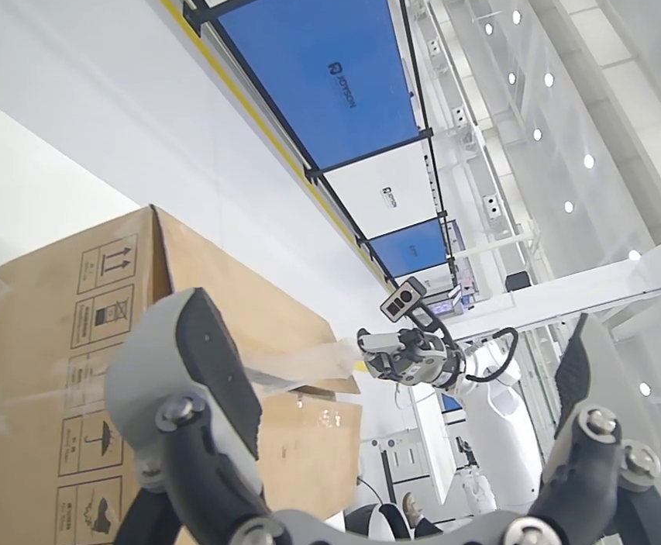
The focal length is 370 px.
the spot at pixel (184, 26) z-depth (meters):
2.14
the spot at pixel (441, 268) range from camera (meters):
5.91
the spot at pixel (167, 43) range from camera (meters):
1.95
distance camera to the spot at pixel (375, 71) (meters):
2.63
the spot at pixel (380, 186) camera distance (meters):
3.80
camera depth of the spot at pixel (329, 292) (meters):
3.26
the spot at pixel (321, 136) camera distance (meters):
3.12
